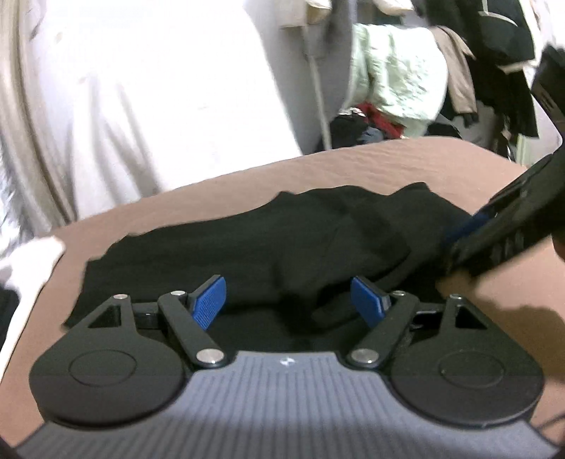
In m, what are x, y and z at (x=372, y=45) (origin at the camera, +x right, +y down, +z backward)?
(0.305, -0.652, -0.742)

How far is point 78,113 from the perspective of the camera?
2.120 ft

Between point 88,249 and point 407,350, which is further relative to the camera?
point 88,249

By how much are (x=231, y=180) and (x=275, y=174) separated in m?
0.097

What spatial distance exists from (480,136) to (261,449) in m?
1.684

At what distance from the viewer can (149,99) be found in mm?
646

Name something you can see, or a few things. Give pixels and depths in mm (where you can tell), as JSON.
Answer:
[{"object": "pale green jacket", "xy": [396, 81], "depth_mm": 836}, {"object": "black garment", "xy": [247, 244]}]

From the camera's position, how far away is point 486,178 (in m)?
0.383

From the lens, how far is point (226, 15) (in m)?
0.624

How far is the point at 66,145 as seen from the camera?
2.226ft

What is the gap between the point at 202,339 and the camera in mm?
67

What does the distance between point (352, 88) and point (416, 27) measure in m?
0.469

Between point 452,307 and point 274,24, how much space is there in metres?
1.127

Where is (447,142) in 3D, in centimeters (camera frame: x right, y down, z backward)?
(43.2, -22.9, -58.7)

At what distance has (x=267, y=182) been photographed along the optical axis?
0.509m

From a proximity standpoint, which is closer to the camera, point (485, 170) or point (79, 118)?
point (485, 170)

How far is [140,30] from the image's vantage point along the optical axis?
22.87 inches

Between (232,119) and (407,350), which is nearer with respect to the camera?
(407,350)
